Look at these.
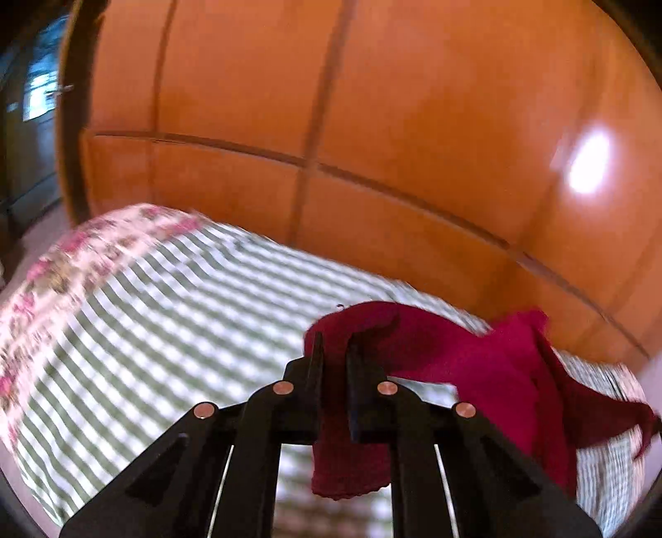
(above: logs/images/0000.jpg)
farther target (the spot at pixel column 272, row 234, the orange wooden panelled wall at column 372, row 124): spot at pixel column 272, row 234
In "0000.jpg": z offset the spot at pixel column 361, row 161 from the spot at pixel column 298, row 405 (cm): 28
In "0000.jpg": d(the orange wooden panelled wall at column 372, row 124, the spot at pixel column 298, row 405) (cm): 35
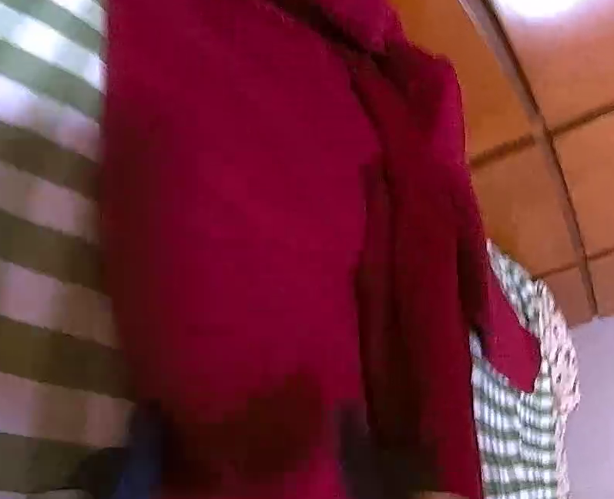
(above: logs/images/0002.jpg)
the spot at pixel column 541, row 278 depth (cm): 82
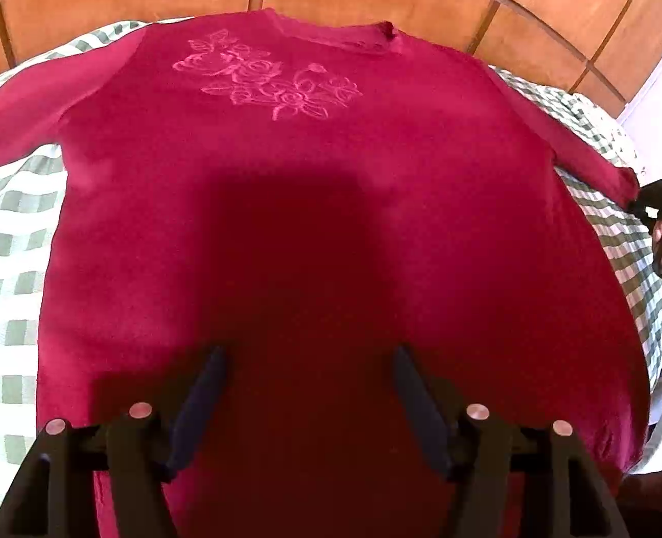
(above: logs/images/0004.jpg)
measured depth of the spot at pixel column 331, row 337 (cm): 13
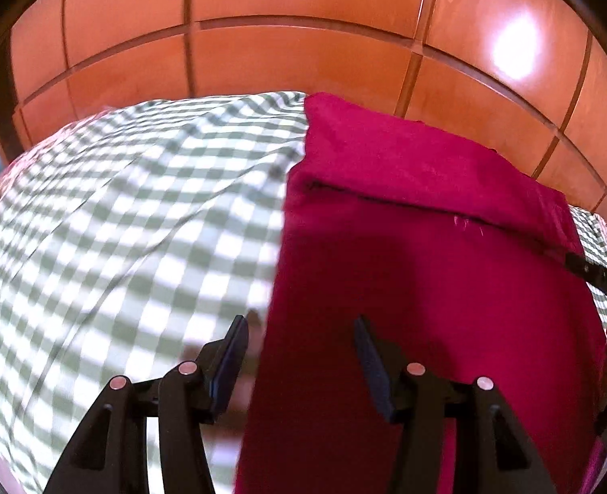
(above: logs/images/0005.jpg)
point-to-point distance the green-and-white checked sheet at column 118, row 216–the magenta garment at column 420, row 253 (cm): 23
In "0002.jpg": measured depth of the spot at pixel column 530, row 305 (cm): 66
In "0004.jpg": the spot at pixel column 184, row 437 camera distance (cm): 7
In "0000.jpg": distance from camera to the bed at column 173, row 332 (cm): 25
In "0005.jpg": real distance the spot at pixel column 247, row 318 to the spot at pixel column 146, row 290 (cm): 6
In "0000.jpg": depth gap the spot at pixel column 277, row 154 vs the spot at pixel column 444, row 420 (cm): 31
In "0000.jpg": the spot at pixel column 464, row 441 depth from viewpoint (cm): 5
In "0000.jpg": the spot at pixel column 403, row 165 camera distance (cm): 33
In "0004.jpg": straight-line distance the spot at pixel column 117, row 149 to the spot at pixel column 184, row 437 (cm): 16
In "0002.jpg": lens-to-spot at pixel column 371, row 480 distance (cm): 9
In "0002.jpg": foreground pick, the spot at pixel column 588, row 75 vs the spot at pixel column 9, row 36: spot at pixel column 9, row 36
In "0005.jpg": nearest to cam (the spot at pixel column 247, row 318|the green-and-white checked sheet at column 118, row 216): spot at pixel column 247, row 318
